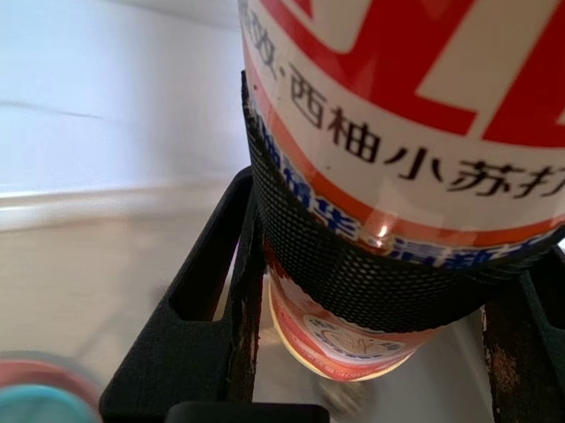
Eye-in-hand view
Of the point at x=96, y=69 and the point at x=73, y=328, is the latter farther from the camera?
Answer: Yes
For this image, is the point at x=121, y=39 less than 800mm away from the camera?
Answer: Yes
What distance separates the point at x=27, y=86 from the point at x=133, y=308?
Answer: Approximately 247mm.
Which is nearer in depth, the point at x=21, y=90 or the point at x=143, y=351?
Answer: The point at x=143, y=351 is nearer.
Which would the camera see as farther away: the point at x=133, y=308 or the point at x=27, y=86?
Answer: That would be the point at x=133, y=308.
